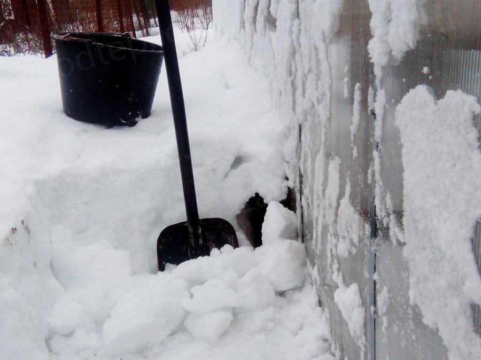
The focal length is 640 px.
In camera coordinates, the black plastic bucket has a depth of 7.1 ft.
In camera coordinates, the bucket rim has a depth of 6.8 ft.
In camera coordinates, the black shovel blade near (180, 241) has a depth of 6.6 ft.
In camera coordinates, the point at (458, 47) has a depth of 3.7 ft.
In camera coordinates, the point at (139, 249) has a depth of 6.5 ft.
In camera coordinates, the point at (59, 256) has a depth of 6.0 ft.
